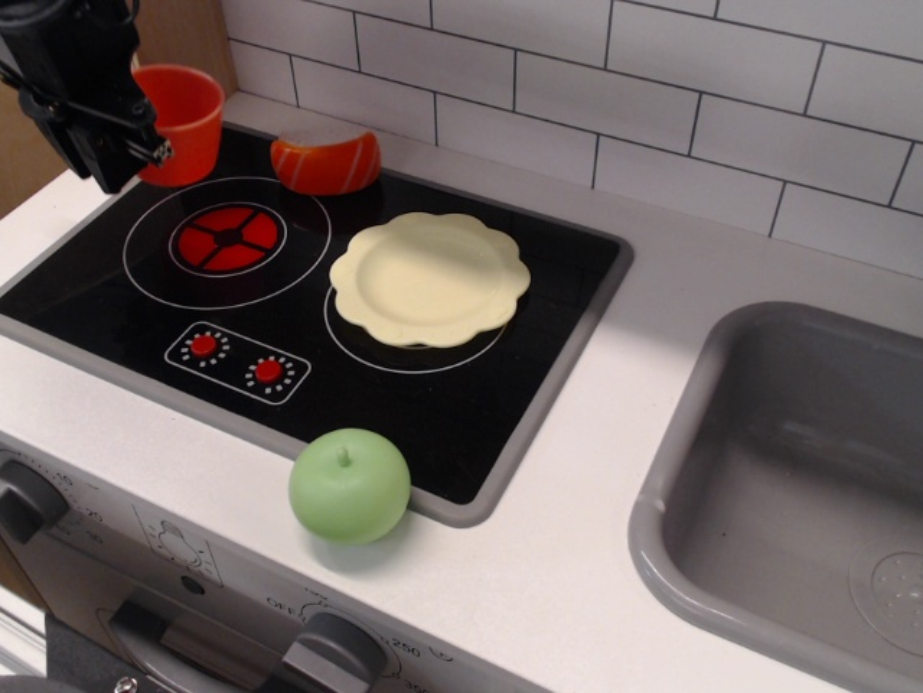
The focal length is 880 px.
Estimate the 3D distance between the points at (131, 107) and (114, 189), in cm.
5.6
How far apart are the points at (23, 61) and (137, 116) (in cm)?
5.0
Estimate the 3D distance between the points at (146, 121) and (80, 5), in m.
0.051
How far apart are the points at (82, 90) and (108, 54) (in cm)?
2.0
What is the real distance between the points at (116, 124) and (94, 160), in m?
0.037
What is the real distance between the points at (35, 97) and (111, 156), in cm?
4.5
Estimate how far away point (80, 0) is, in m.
0.357
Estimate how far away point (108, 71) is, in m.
0.389
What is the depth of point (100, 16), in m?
0.370
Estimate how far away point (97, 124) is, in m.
0.394
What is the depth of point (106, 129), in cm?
39.2
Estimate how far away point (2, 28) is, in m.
0.341
